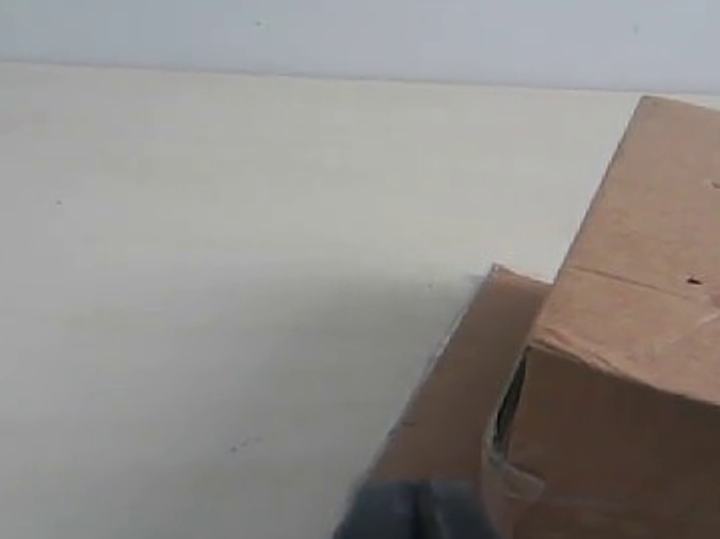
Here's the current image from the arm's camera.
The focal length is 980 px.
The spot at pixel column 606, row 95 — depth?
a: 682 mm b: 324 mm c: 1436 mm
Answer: a
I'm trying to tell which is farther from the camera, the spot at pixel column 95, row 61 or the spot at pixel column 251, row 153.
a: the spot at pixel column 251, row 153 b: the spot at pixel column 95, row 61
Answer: b
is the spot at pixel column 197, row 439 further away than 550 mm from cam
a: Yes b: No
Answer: b
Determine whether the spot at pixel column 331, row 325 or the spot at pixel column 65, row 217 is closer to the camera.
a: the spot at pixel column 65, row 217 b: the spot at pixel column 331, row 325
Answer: b
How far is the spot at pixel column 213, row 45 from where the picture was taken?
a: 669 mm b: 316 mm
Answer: a
